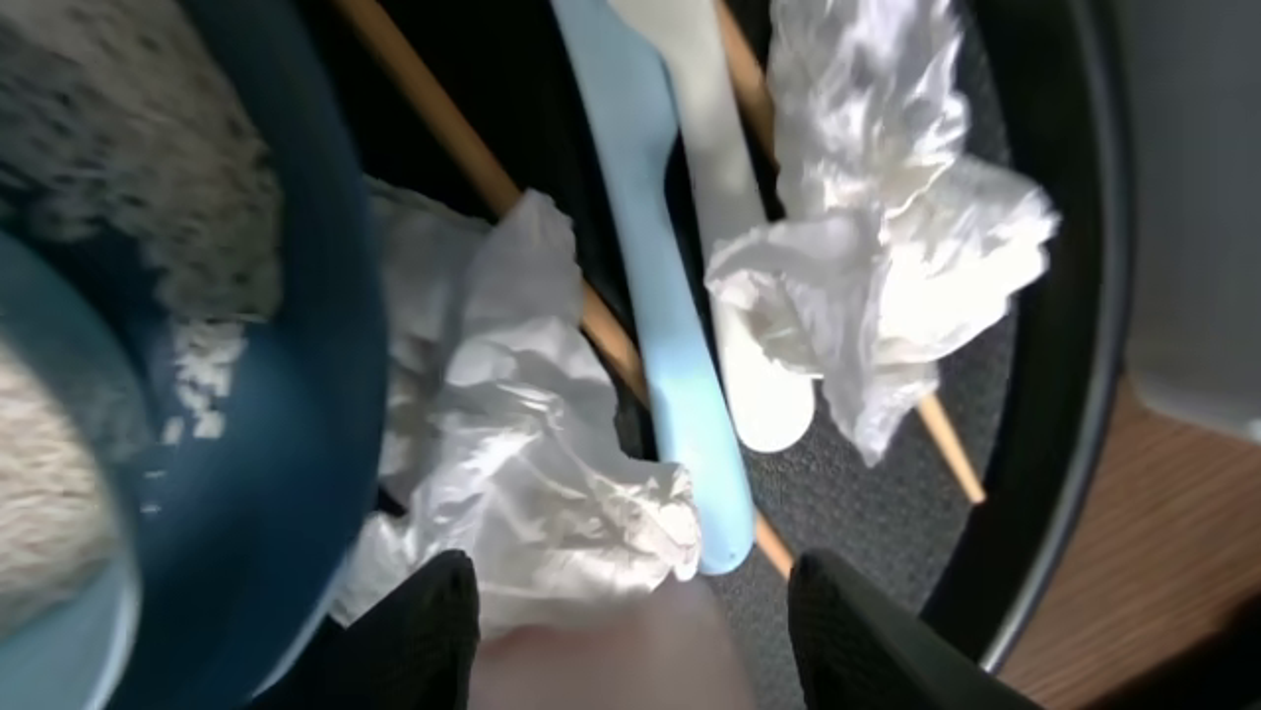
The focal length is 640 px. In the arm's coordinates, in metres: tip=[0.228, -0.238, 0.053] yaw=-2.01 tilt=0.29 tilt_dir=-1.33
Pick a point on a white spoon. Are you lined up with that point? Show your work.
White spoon: at (769, 391)
Spot straight below the gripper: (595, 492)
Offset right in the picture ≈ 0.046 m
Offset up in the picture ≈ 0.010 m
Picture right, in the arm's axes = (cos(yaw), sin(yaw)) = (cos(-2.01), sin(-2.01)) = (-0.425, -0.905)
Picture up, in the arm's axes = (-sin(yaw), cos(yaw)) = (0.905, -0.425)
Move = offset right * picture right + offset up * picture up = 0.046 * (-0.425, -0.905) + 0.010 * (0.905, -0.425) = (-0.010, -0.046) m
New position = tip + move = (0.228, -0.238) + (-0.010, -0.046) = (0.218, -0.284) m
Length of the move = sqrt((-0.010)^2 + (-0.046)^2) = 0.047 m
Lined up (within 0.02 m)? 0.047 >= 0.02, so no
